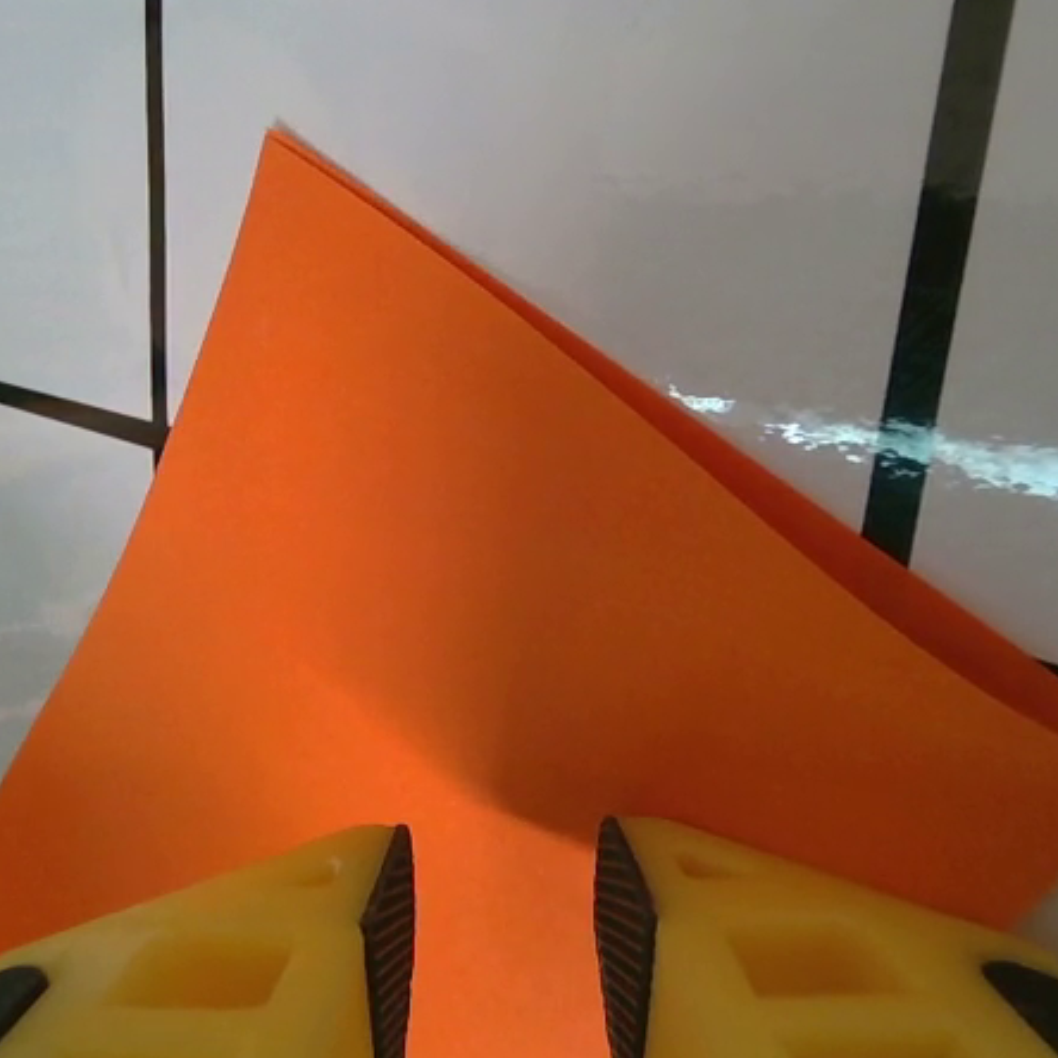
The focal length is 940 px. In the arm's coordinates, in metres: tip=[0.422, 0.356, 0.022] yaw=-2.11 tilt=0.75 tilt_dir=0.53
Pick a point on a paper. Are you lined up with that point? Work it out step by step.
Paper: at (511, 582)
Going straight down, the gripper lands at: (551, 842)
Gap right in the image: about -0.004 m
Gap up in the image: about 0.028 m
Image right, in the arm's axes = (cos(yaw), sin(yaw)) = (cos(-2.11), sin(-2.11)) = (-0.513, -0.858)
Image up, in the arm's axes = (-sin(yaw), cos(yaw)) = (0.858, -0.513)
Move = gap right * image right + gap up * image up = -0.004 * (-0.513, -0.858) + 0.028 * (0.858, -0.513) = (0.026, -0.011) m
Target = tip + move = (0.422, 0.356) + (0.026, -0.011) = (0.448, 0.345) m
Distance to move = sqrt(0.026^2 + (-0.011)^2) = 0.028 m
Lined up (within 0.02 m)? 0.028 >= 0.02, so no
